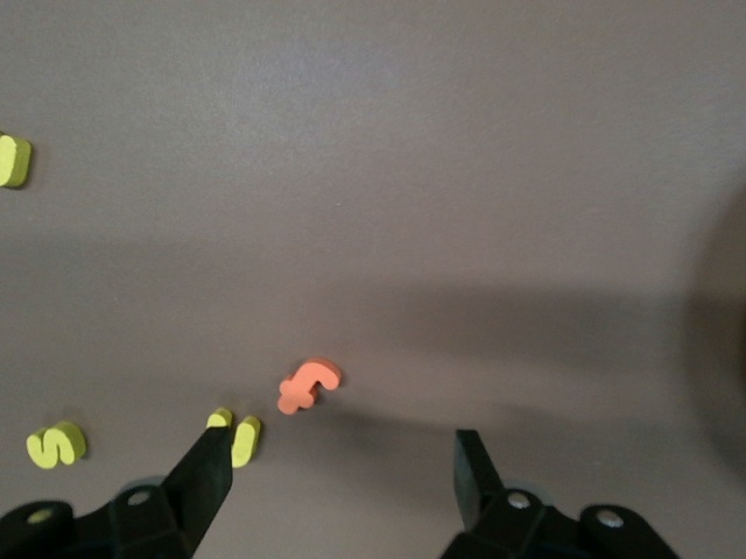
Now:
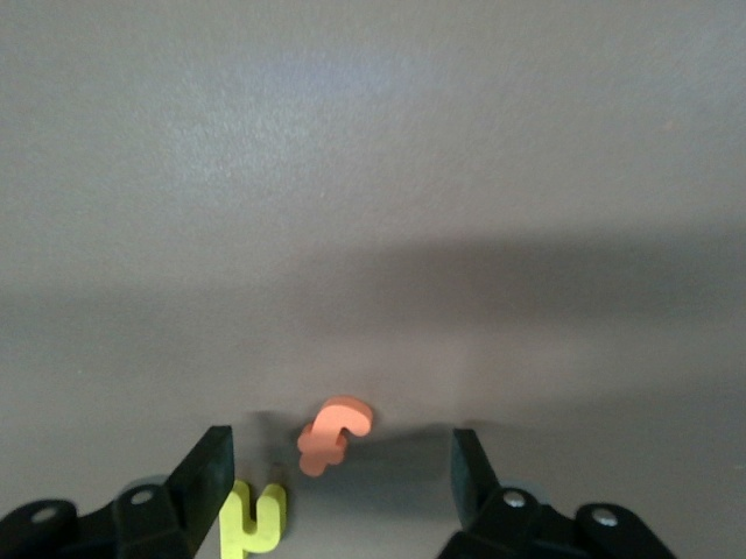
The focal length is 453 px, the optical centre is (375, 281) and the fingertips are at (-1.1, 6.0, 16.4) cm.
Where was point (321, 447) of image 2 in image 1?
[296, 393]
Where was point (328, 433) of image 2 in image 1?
[304, 384]
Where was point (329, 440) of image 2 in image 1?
[304, 389]
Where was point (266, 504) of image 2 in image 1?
[244, 429]
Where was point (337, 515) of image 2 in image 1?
[298, 446]
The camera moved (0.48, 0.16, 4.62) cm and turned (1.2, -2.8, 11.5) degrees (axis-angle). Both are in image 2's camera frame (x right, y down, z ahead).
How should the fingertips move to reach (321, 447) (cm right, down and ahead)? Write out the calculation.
In image 1: (296, 393)
Lens distortion: small
Without the rotation = (296, 393) rotated by (-1.2, 2.8, -11.5) degrees = (343, 414)
Shift in y = 414 - 447 = -33 px
Pixels from centre = 414 - 281 = 133 px
Depth = (focal length * move down - pixels from centre * move ahead) / shift = (453 * 0.16 - 133 * 4.62) / (-33) = (72.48 - 614.46) / (-33) = -541.98 / (-33) = 16.4 cm
Right of the camera = (x - centre x) * depth / focal length = (321 - 375) * 16.4 / 453 = -2.0 cm
Down from the camera = (y - centre y) * depth / focal length = (447 - 281) * 16.4 / 453 = 6.0 cm
Offset = (right, down, depth) - fingertips = (-2.0, 6.0, 16.4) - (-1.1, 6.0, 16.4) = (-0.9, 0.0, 0.0) cm
If I closed now, would that point be between the fingertips? yes
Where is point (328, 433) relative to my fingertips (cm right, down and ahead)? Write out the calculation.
In image 1: (304, 384)
Lens distortion: small
Without the rotation = (304, 384) rotated by (-1.2, 2.8, -11.5) degrees = (349, 403)
Shift in y = 403 - 433 = -30 px
Pixels from centre = 403 - 281 = 122 px
Depth = (focal length * move down - pixels from centre * move ahead) / shift = (453 * 0.16 - 122 * 4.62) / (-30) = (72.48 - 563.64) / (-30) = -491.16 / (-30) = 16.4 cm
Right of the camera = (x - centre x) * depth / focal length = (328 - 375) * 16.4 / 453 = -1.7 cm
Down from the camera = (y - centre y) * depth / focal length = (433 - 281) * 16.4 / 453 = 5.5 cm
Offset = (right, down, depth) - fingertips = (-1.7, 5.5, 16.4) - (-1.1, 6.0, 16.4) = (-0.6, -0.5, 0.0) cm
If I closed now, would that point be between the fingertips? yes
